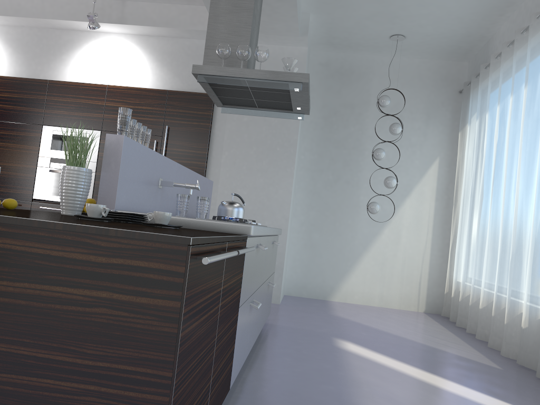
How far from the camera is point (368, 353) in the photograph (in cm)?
374

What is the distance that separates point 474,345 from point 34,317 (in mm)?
4283

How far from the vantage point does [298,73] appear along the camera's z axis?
11.7 feet

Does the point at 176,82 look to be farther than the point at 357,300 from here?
No

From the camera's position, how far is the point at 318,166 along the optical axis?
6609 millimetres

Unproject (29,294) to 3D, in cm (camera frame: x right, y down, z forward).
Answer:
(-67, 26, 130)

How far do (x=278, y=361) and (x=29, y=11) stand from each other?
5.39 metres

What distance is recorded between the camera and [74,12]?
230 inches

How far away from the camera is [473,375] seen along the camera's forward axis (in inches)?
135

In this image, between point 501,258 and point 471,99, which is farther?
point 471,99

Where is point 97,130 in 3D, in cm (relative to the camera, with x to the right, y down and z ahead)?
(-221, -92, 599)

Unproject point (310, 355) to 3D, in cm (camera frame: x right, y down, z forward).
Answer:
(30, 114, 348)

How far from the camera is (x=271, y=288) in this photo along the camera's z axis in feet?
14.0

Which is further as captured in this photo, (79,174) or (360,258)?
(360,258)

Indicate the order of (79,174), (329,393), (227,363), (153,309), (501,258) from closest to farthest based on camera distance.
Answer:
(153,309), (227,363), (79,174), (329,393), (501,258)

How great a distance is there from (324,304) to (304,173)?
183 cm

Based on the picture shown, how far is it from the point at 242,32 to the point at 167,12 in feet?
7.53

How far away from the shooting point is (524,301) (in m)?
3.87

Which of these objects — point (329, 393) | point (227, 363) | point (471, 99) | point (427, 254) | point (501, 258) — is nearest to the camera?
point (227, 363)

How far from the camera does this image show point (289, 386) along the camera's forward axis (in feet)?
8.92

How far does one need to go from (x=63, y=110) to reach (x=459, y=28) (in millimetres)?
5017

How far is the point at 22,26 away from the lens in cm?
622

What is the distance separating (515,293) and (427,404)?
1899mm
